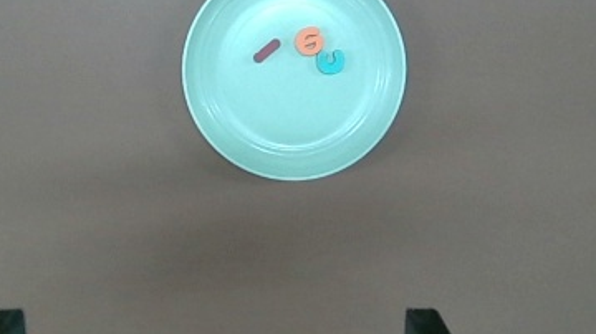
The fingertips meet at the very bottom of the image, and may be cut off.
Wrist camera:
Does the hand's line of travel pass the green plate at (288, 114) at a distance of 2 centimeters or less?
Nope

